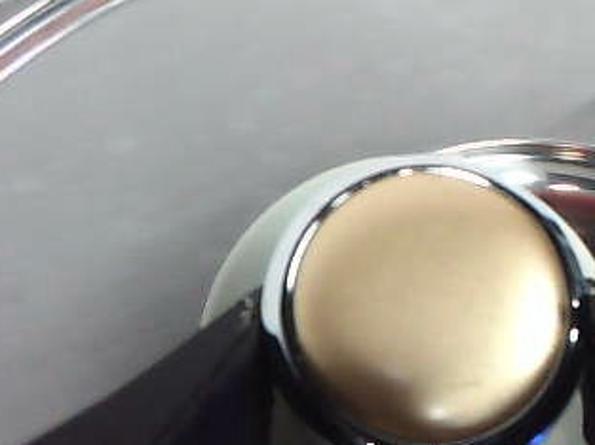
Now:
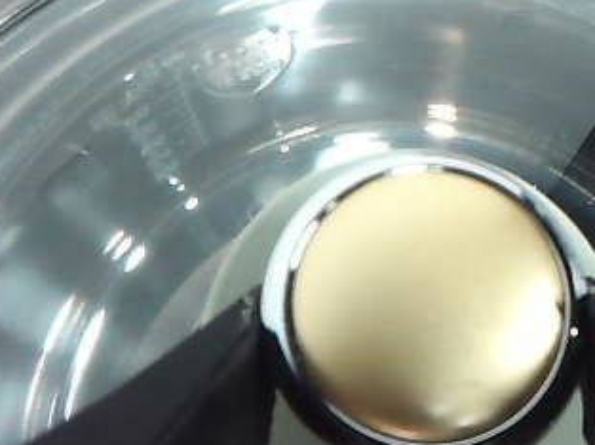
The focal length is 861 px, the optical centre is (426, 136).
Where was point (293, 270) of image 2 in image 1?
moved
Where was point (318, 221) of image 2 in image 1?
moved
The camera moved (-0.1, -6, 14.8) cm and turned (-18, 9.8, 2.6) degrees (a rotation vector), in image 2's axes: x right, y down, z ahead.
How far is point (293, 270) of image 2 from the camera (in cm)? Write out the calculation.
In image 1: it moved, so can't triangulate
Estimated depth ~ 11.2 cm
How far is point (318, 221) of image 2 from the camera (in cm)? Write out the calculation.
In image 1: it moved, so can't triangulate
Estimated depth ~ 11.4 cm
